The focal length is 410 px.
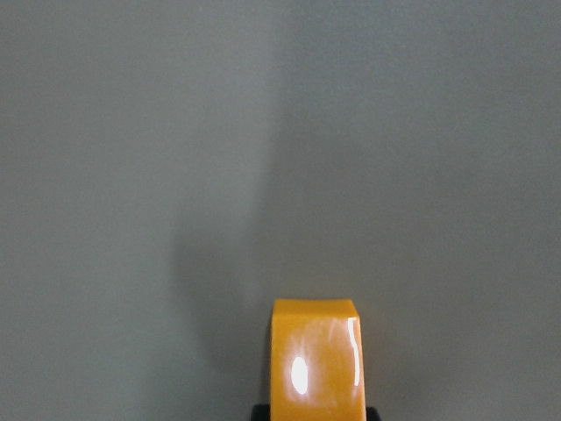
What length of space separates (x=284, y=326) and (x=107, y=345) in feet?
0.27

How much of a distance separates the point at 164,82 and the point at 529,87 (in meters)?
0.14

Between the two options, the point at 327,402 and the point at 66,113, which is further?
the point at 66,113

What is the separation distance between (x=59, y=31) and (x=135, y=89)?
39mm

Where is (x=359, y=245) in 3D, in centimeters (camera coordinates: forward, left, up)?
(16.1, -3.1, -1.4)

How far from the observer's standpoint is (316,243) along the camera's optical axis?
16.2cm

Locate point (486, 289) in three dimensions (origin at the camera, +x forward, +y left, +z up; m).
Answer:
(0.159, -0.080, -0.032)

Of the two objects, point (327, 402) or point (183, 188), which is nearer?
point (327, 402)

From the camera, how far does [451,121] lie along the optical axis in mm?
154

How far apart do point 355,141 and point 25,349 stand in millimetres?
166

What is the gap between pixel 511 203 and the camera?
0.508 ft

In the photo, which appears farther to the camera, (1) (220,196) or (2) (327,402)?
(1) (220,196)

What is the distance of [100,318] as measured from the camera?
6.75 inches

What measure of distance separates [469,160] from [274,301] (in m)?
0.09

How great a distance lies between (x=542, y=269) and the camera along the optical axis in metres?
0.16

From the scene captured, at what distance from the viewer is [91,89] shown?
16.3 cm

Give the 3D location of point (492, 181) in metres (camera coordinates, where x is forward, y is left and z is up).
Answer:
(0.155, -0.080, 0.011)

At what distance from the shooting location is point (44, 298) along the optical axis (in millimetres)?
172

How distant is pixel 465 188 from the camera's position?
0.16 m

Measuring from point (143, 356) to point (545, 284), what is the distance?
16.5cm

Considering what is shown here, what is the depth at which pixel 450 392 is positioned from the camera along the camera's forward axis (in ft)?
0.54
